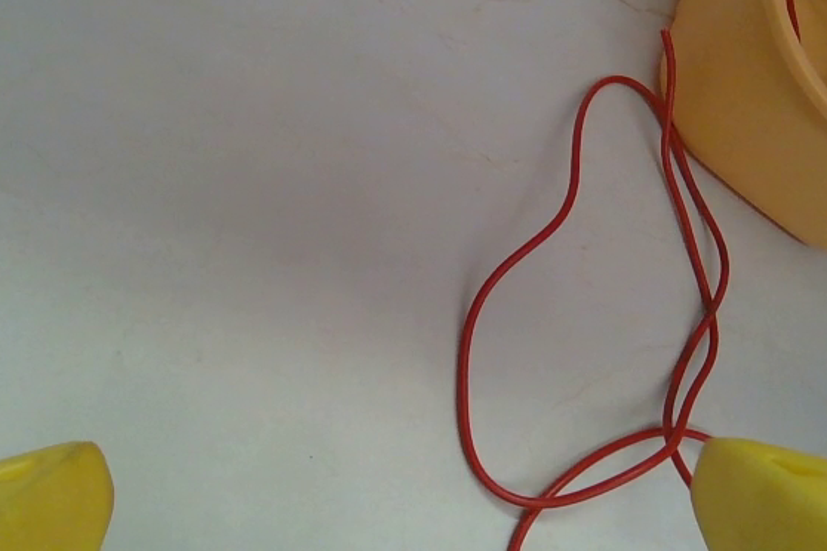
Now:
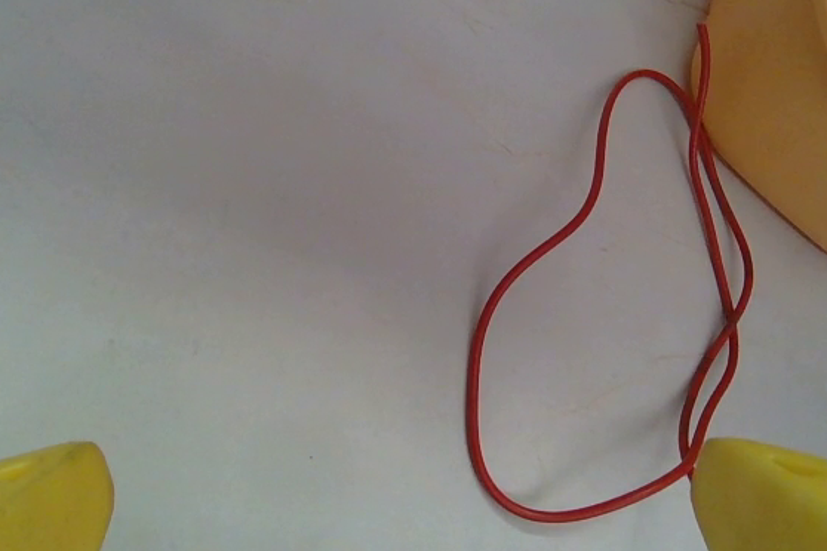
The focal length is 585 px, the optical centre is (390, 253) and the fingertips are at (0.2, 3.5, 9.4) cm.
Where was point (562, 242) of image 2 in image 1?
[543, 243]
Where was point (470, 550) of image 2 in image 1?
[466, 536]
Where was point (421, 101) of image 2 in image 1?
[402, 117]
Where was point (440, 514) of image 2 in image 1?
[436, 505]
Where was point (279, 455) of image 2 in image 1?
[279, 455]
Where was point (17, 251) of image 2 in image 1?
[28, 272]
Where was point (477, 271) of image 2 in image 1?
[463, 275]
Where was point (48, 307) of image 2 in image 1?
[57, 323]
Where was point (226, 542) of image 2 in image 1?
[230, 537]
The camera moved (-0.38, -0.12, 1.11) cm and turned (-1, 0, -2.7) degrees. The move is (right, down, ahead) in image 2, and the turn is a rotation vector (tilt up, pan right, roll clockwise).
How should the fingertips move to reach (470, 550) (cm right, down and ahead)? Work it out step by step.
Same point in image 1: (466, 536)
Lens distortion: small
With the camera's turn undone = (466, 536) rotated by (1, 0, 2.7) degrees = (452, 527)
Parallax in y = 527 - 550 = -23 px
Pixels from centre = 527 - 253 = 274 px
Depth = (focal length * move down - pixels from centre * move ahead) / parallax = (585 * (-0.12) - 274 * 1.11) / (-23) = (-70.2 - 304.14) / (-23) = -374.34 / (-23) = 16.3 cm
Right of the camera = (x - centre x) * depth / focal length = (470 - 390) * 16.3 / 585 = 2.2 cm
Down from the camera = (y - centre y) * depth / focal length = (550 - 253) * 16.3 / 585 = 8.3 cm
From the fingertips = (right, down, depth) - fingertips = (2.2, 8.3, 16.3) - (0.2, 3.5, 9.4) = (2.0, 4.8, 6.9) cm
Between the fingers? no
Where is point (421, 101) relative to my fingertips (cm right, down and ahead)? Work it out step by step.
Same point in image 1: (402, 117)
Lens distortion: small
With the camera's turn undone = (402, 117) rotated by (1, 0, 2.7) degrees = (409, 107)
Parallax in x = 409 - 421 = -12 px
Pixels from centre = 409 - 390 = 19 px
Depth = (focal length * move right - pixels from centre * move ahead) / parallax = (585 * (-0.38) - 19 * 1.11) / (-12) = (-222.3 - 21.09) / (-12) = -243.39 / (-12) = 20.3 cm
Right of the camera = (x - centre x) * depth / focal length = (421 - 390) * 20.3 / 585 = 1.1 cm
Down from the camera = (y - centre y) * depth / focal length = (101 - 253) * 20.3 / 585 = -5.3 cm
From the fingertips = (right, down, depth) - fingertips = (1.1, -5.3, 20.3) - (0.2, 3.5, 9.4) = (0.9, -8.8, 10.9) cm
Between the fingers? no
